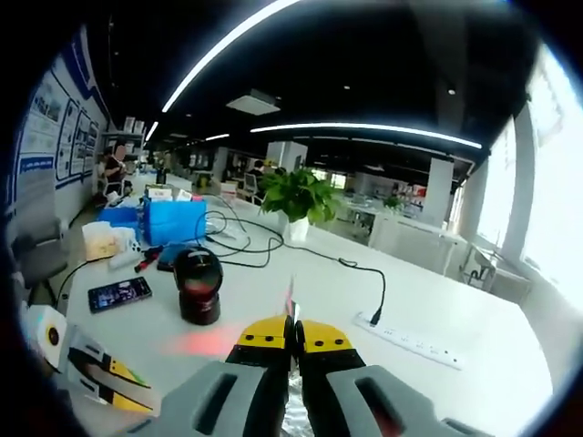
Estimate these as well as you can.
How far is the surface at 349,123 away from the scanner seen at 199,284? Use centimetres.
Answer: 421.6
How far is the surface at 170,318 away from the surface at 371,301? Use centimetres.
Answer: 48.0
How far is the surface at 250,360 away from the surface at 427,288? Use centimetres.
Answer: 74.0
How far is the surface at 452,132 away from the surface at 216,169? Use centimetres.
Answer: 629.4
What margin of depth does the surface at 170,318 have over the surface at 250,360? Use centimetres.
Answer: 21.0
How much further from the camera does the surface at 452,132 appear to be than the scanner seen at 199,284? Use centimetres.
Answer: 216.9
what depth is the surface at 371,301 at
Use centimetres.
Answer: 47.2
